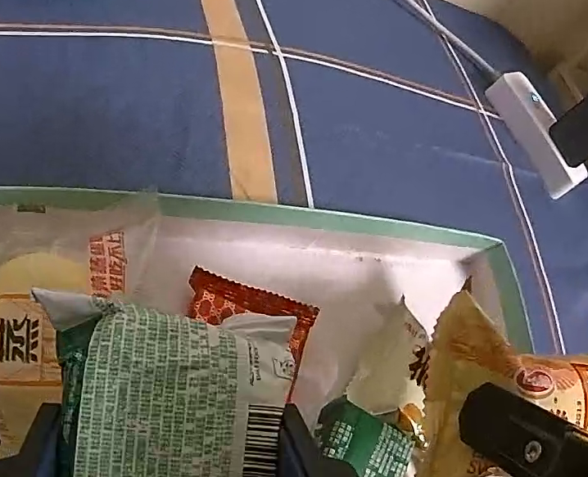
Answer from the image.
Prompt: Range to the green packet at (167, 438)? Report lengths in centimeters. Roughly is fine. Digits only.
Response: 10

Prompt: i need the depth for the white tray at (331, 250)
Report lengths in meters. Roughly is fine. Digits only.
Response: 0.27

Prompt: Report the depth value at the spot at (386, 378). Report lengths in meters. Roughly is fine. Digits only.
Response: 0.23

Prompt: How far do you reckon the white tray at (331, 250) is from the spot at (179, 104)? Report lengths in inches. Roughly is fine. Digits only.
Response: 5

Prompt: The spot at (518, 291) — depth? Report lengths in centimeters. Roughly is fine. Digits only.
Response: 28

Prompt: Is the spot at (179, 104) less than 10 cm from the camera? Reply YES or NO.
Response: NO

